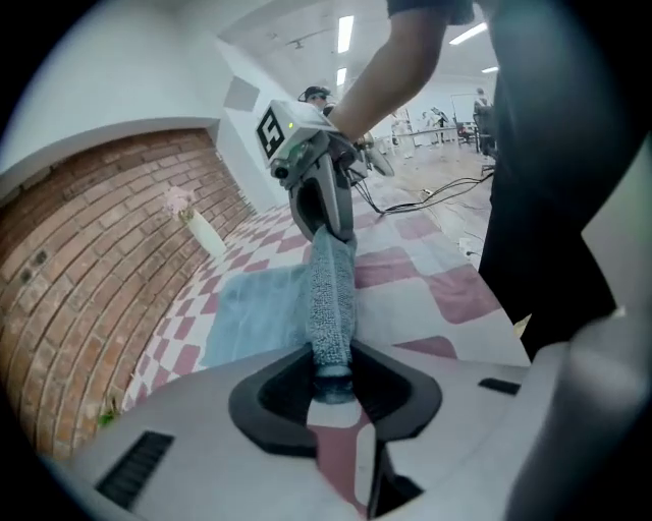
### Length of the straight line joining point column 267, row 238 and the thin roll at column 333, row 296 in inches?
15.9 inches.

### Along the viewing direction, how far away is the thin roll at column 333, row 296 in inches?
4.4 inches.

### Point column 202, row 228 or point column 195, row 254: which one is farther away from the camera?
Point column 195, row 254.

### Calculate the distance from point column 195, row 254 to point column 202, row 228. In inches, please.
7.4 inches.

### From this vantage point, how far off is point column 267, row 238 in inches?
17.8 inches.

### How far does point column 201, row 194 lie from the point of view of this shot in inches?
24.9 inches.

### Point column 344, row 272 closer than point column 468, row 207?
Yes.

